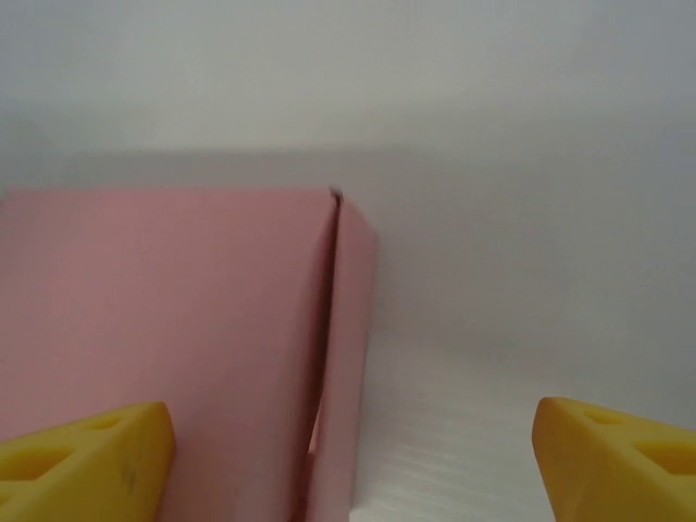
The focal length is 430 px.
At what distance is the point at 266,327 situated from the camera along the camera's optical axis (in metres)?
0.108

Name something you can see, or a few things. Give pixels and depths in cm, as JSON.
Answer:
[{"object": "box", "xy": [164, 315], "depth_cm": 11.9}]

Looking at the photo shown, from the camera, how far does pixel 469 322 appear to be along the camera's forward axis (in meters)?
0.144

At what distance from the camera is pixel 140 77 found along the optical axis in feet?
0.698

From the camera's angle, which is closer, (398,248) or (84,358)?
(84,358)

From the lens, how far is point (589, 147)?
0.142 meters

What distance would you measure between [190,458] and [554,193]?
134 mm

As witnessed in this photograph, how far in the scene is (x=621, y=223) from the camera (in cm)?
13.5

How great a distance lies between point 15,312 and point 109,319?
0.039 metres

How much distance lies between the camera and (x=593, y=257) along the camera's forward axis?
0.136 metres

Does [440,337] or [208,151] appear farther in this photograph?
[208,151]

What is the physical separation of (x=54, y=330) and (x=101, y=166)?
11.1 centimetres

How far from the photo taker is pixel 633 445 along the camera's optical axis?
7.0cm

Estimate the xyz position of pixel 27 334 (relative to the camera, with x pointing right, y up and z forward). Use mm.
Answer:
(-100, -23, 130)

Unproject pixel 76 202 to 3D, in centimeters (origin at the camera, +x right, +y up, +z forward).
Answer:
(-10.1, 2.1, 15.5)

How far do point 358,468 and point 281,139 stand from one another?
5.19 inches

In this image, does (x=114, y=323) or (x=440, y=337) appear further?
(x=440, y=337)

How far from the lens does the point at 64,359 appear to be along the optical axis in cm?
12.1
